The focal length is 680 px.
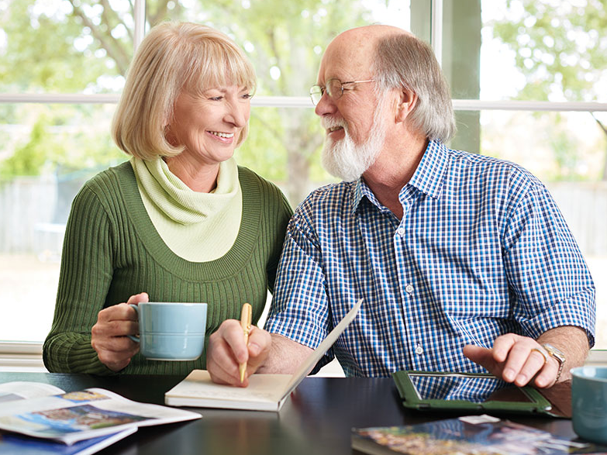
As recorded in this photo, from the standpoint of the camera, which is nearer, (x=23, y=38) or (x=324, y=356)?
(x=324, y=356)

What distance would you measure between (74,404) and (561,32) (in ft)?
7.86

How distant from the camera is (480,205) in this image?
5.45ft

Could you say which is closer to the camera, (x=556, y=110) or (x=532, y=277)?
(x=532, y=277)

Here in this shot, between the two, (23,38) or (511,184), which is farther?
(23,38)

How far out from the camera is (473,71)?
2.60 meters

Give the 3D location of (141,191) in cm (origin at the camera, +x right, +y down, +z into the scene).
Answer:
(-43, -9, 179)

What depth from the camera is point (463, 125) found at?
2576 millimetres

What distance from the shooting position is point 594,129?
2.61 m

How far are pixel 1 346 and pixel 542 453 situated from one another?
7.86 feet

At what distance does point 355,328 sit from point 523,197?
0.52m

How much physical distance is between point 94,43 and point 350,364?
1756 mm

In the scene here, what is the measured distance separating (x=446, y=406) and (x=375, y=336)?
655mm

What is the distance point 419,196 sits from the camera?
1.72 metres

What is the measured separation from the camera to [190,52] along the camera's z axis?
1.77 meters

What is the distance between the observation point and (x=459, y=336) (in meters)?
1.62

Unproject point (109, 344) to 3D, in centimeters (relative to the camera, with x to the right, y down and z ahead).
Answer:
(-38, 23, 133)

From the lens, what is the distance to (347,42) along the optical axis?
6.04ft

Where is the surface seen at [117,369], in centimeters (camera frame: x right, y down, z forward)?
(-39, 30, 141)

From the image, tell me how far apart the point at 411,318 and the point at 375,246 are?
21 centimetres

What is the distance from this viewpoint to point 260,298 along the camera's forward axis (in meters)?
1.82
